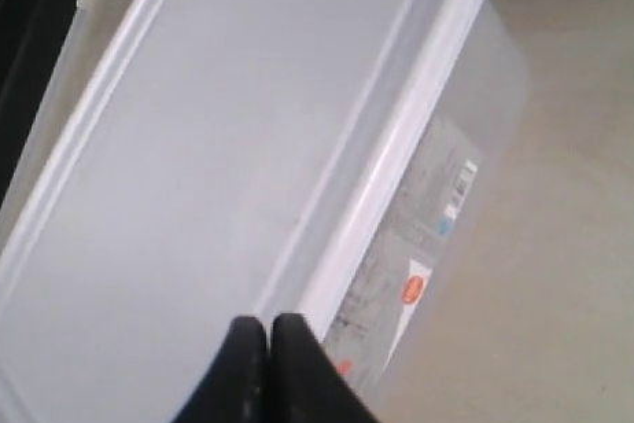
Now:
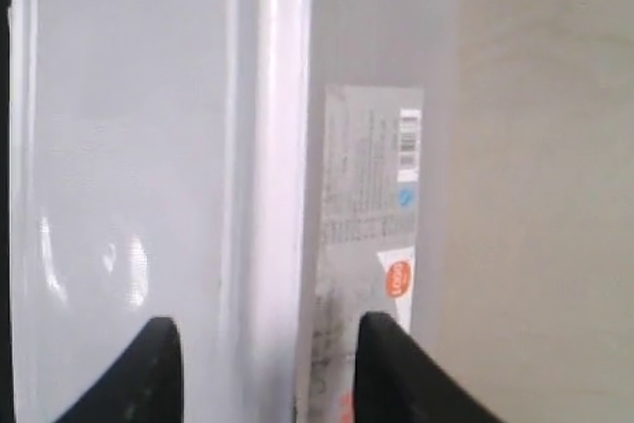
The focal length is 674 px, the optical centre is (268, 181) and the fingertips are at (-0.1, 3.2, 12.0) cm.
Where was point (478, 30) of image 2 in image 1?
[526, 136]
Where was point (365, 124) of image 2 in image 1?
[446, 155]
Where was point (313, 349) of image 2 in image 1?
[342, 305]
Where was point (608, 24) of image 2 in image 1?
[631, 161]
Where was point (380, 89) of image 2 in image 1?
[463, 136]
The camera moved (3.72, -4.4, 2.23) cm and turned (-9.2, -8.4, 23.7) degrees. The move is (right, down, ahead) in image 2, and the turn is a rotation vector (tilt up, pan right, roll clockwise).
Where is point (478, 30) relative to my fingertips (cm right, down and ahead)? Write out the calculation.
Match in image 1: (526, 136)
Lens distortion: small
Corrected for the turn = (526, 136) rotated by (9.2, 8.4, -23.7) degrees = (588, -113)
Shift in y = -113 - 30 = -143 px
Pixels from centre = -113 - 181 = -294 px
Depth = (focal length * move down - pixels from centre * move ahead) / shift = (674 * (-4.4) - (-294) * 2.23) / (-143) = (-2965.6 - (-655.62)) / (-143) = -2309.98 / (-143) = 16.2 cm
Right of the camera = (x - centre x) * depth / focal length = (478 - 268) * 16.2 / 674 = 5.0 cm
Down from the camera = (y - centre y) * depth / focal length = (30 - 181) * 16.2 / 674 = -3.6 cm
Offset = (right, down, depth) - fingertips = (5.0, -3.6, 16.2) - (-0.1, 3.2, 12.0) = (5.1, -6.8, 4.2) cm
Would closing now pinch that exact spot? no
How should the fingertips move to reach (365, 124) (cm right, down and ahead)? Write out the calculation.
Match in image 1: (446, 155)
Lens distortion: small
Corrected for the turn = (446, 155) rotated by (9.2, 8.4, -23.7) degrees = (510, -53)
Shift in y = -53 - 124 = -177 px
Pixels from centre = -53 - 181 = -234 px
Depth = (focal length * move down - pixels from centre * move ahead) / shift = (674 * (-4.4) - (-234) * 2.23) / (-177) = (-2965.6 - (-521.82)) / (-177) = -2443.78 / (-177) = 13.8 cm
Right of the camera = (x - centre x) * depth / focal length = (365 - 268) * 13.8 / 674 = 2.0 cm
Down from the camera = (y - centre y) * depth / focal length = (124 - 181) * 13.8 / 674 = -1.2 cm
Offset = (right, down, depth) - fingertips = (2.0, -1.2, 13.8) - (-0.1, 3.2, 12.0) = (2.1, -4.4, 1.8) cm
Would closing now pinch that exact spot? no
